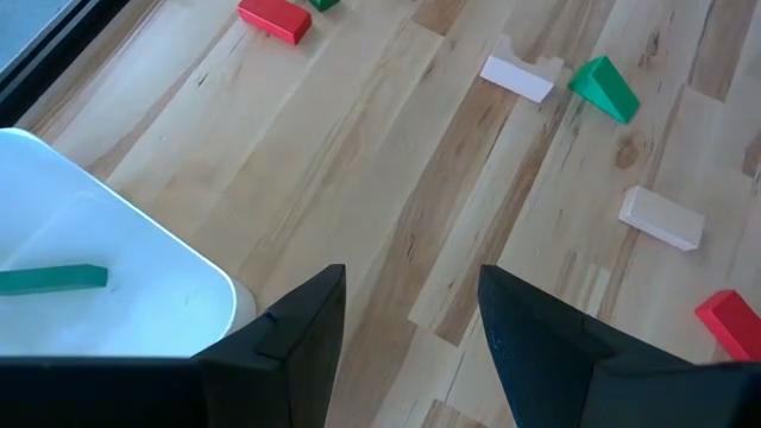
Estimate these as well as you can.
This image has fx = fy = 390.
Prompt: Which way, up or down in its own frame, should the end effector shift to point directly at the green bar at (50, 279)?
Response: down

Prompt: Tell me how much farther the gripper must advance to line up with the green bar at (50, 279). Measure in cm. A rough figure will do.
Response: roughly 14cm

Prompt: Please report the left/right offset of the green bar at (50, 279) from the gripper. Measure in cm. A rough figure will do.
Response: 24cm left

